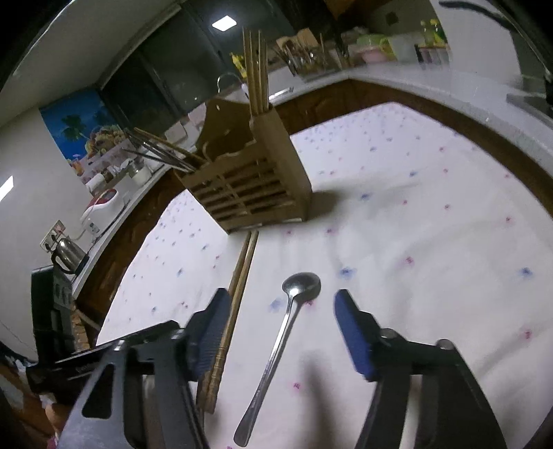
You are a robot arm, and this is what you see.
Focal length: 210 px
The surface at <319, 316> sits 0.166 metres from the camera.
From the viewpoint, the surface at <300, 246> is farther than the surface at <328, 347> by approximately 0.091 metres.
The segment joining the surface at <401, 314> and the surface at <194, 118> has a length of 2.002 metres.
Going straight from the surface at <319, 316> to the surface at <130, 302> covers 0.388 metres.
